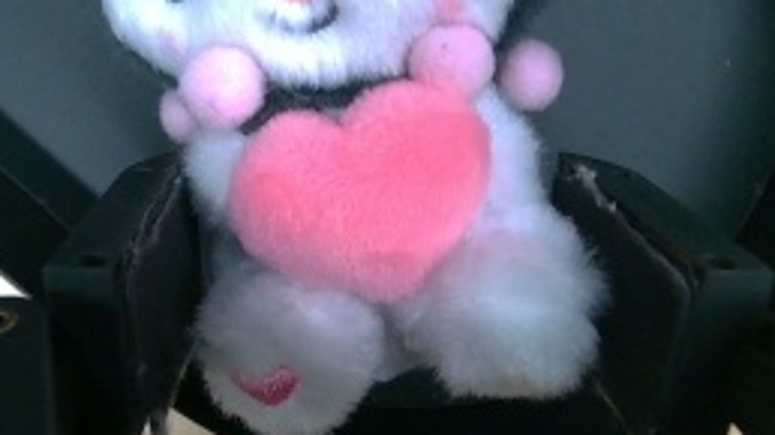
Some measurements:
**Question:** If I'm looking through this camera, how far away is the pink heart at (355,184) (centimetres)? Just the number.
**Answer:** 6.7

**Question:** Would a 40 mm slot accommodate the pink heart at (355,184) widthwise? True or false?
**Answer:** true

